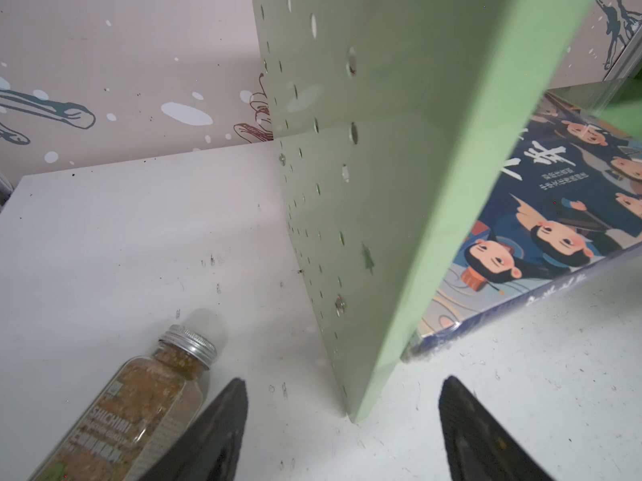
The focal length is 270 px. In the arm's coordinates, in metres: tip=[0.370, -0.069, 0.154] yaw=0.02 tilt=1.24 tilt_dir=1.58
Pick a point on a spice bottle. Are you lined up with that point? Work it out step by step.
Spice bottle: pixel (142, 400)
Spot straight below the gripper: (332, 456)
Offset right in the image ≈ -0.121 m
Offset up in the image ≈ 0.020 m
Image right, in the arm's axes = (cos(yaw), sin(yaw)) = (cos(0.02), sin(0.02)) = (1.000, 0.020)
Image up, in the arm's axes = (-sin(yaw), cos(yaw)) = (-0.020, 1.000)
Move = offset right × image right + offset up × image up = -0.121 × (1.000, 0.020) + 0.020 × (-0.020, 1.000) = (-0.121, 0.018) m
Target = tip + move = (0.370, -0.069) + (-0.121, 0.018) = (0.249, -0.051) m
Length of the move = √((-0.121)² + 0.018²) = 0.122 m
Lined up (within 0.02 m)? 0.122 ≥ 0.02, so no
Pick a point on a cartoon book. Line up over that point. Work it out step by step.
Cartoon book: pixel (575, 217)
Spot straight below the gripper: (332, 456)
Offset right in the image ≈ 0.126 m
Offset up in the image ≈ 0.077 m
Image right, in the arm's axes = (cos(yaw), sin(yaw)) = (cos(0.02), sin(0.02)) = (1.000, 0.020)
Image up, in the arm's axes = (-sin(yaw), cos(yaw)) = (-0.020, 1.000)
Move = offset right × image right + offset up × image up = 0.126 × (1.000, 0.020) + 0.077 × (-0.020, 1.000) = (0.124, 0.080) m
Target = tip + move = (0.370, -0.069) + (0.124, 0.080) = (0.494, 0.011) m
Length of the move = √(0.124² + 0.080²) = 0.148 m
Lined up already (within 0.02 m)? 0.148 ≥ 0.02, so no
